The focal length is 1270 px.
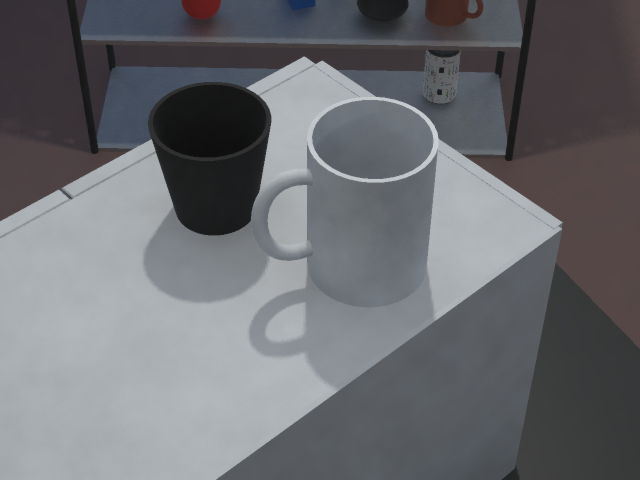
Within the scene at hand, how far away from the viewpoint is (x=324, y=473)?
790 mm

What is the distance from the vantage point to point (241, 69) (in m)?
2.572

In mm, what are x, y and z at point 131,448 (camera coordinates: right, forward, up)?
(-106, 713, -117)

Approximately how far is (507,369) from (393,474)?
0.115 meters

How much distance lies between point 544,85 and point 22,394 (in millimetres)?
1963

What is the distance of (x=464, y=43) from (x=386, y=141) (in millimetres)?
1477

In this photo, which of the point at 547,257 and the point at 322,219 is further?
the point at 547,257

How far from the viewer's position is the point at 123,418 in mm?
727

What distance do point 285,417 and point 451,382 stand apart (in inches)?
6.40

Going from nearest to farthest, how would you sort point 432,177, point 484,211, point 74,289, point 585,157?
point 432,177, point 74,289, point 484,211, point 585,157

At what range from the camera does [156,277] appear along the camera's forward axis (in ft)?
2.643

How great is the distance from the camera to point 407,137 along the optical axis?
0.776 m

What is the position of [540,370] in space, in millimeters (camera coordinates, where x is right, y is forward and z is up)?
(193, 1106, -114)

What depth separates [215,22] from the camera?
2261mm

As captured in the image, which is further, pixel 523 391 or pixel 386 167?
pixel 523 391

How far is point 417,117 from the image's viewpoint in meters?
0.759

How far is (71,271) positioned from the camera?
809 mm
